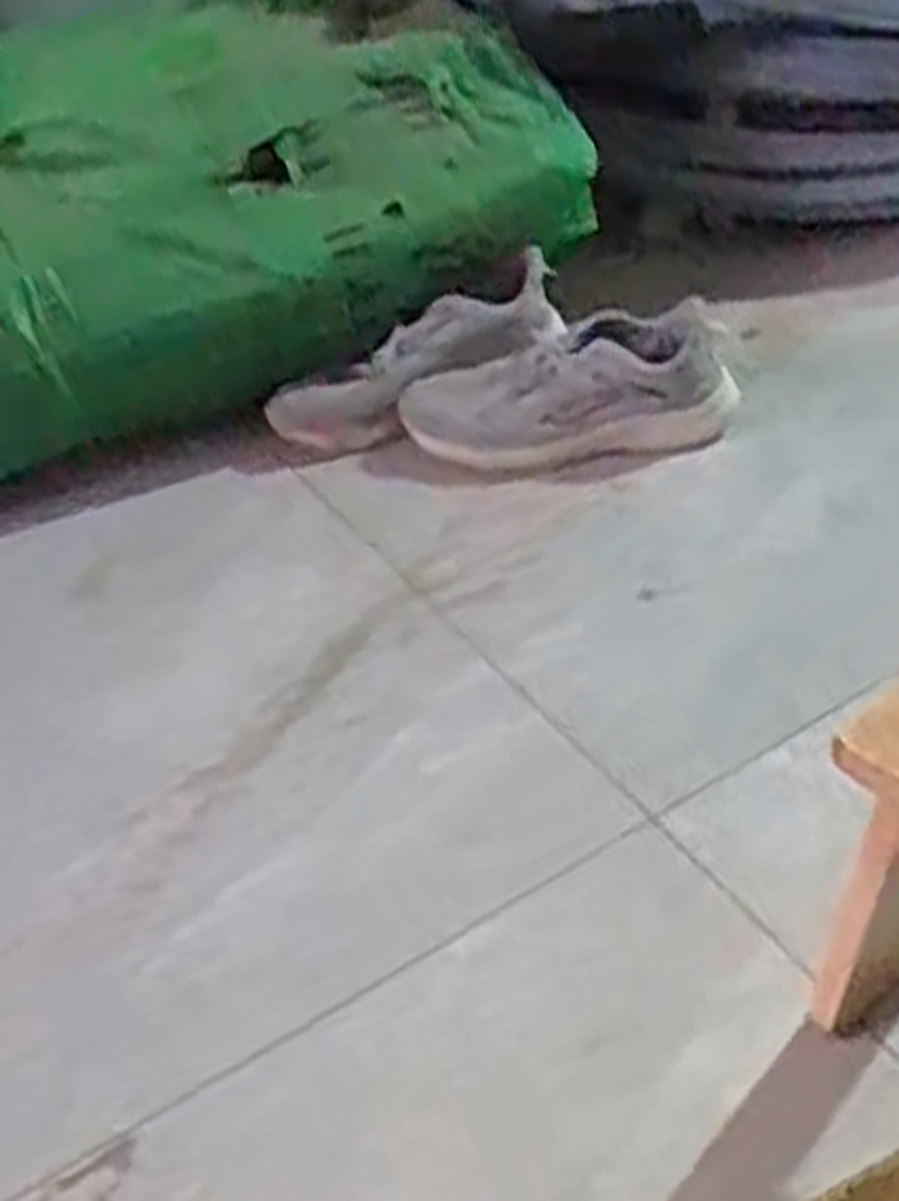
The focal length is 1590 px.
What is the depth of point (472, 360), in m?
1.32
